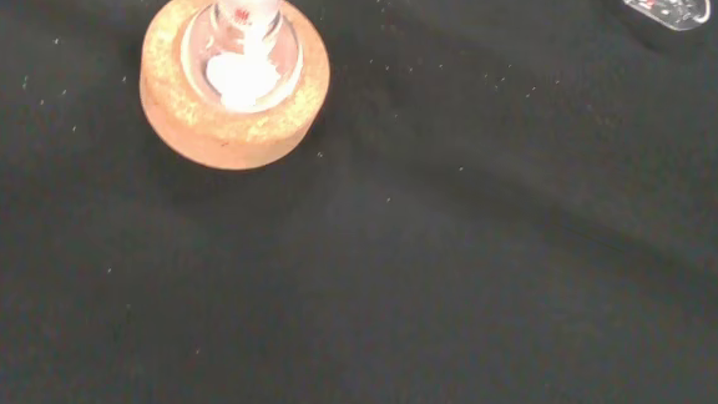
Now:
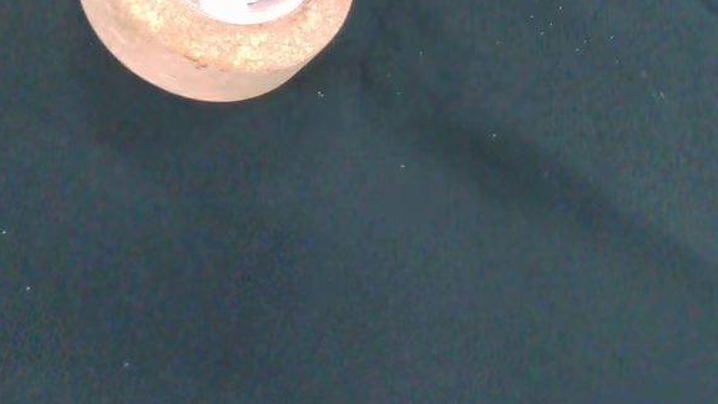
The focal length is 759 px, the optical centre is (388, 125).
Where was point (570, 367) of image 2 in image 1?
[542, 340]
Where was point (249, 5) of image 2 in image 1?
[257, 100]
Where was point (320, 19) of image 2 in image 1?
[305, 101]
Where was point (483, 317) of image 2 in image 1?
[464, 306]
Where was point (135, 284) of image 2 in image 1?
[198, 298]
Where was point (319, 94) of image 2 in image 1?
[319, 154]
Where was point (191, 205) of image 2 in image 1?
[232, 241]
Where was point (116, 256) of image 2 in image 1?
[184, 280]
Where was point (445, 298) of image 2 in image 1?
[431, 294]
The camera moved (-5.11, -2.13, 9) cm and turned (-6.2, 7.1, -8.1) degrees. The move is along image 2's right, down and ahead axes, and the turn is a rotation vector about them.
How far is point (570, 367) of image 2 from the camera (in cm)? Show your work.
Same point in image 1: (542, 340)
Lens distortion: small
Corrected for the turn = (542, 340) rotated by (6.2, -7.1, 8.1) degrees = (419, 263)
Shift in x = 419 − 570 = -151 px
Pixels from centre = 419 − 388 = 31 px
Depth = (focal length × move right − pixels from centre × move ahead) ÷ shift = (759 × (-5.11) − 31 × 9) ÷ (-151) = (-3878.49 − 279) ÷ (-151) = -4157.49 ÷ (-151) = 27.5 cm
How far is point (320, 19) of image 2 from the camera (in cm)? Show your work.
Same point in image 1: (305, 101)
Lens distortion: small
Corrected for the turn = (305, 101) rotated by (6.2, -7.1, 8.1) degrees = (217, -2)
Shift in x = 217 − 320 = -103 px
Pixels from centre = 217 − 388 = -171 px
Depth = (focal length × move right − pixels from centre × move ahead) ÷ shift = (759 × (-5.11) − (-171) × 9) ÷ (-103) = (-3878.49 − (-1539)) ÷ (-103) = -2339.49 ÷ (-103) = 22.7 cm
